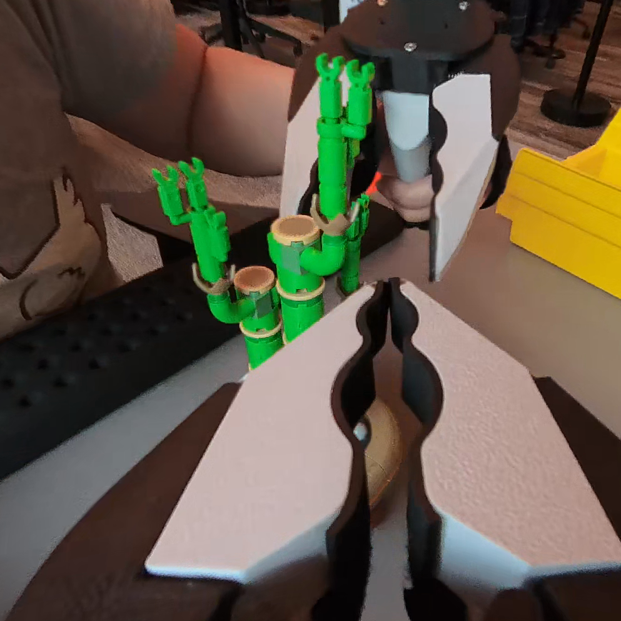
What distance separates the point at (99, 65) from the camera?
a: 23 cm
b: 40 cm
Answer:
b: 40 cm
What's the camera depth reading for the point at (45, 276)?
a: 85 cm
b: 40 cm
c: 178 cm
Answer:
b: 40 cm
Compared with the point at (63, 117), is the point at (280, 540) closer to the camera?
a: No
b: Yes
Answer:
b: Yes
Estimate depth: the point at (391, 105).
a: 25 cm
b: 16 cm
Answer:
a: 25 cm
